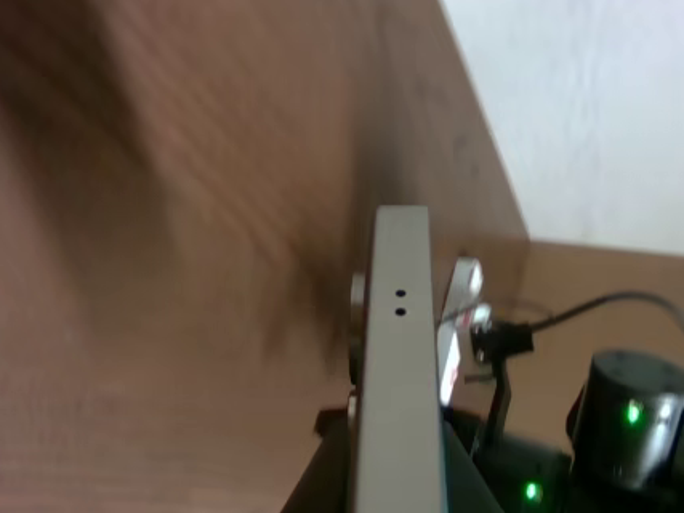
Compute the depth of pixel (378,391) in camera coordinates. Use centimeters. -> about 7.9 cm
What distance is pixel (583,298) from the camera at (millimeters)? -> about 1054 mm
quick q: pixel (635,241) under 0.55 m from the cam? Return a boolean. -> false
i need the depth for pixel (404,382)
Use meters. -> about 0.080 m
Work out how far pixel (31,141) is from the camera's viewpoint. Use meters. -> about 0.242 m
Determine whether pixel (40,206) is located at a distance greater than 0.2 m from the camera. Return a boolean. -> true
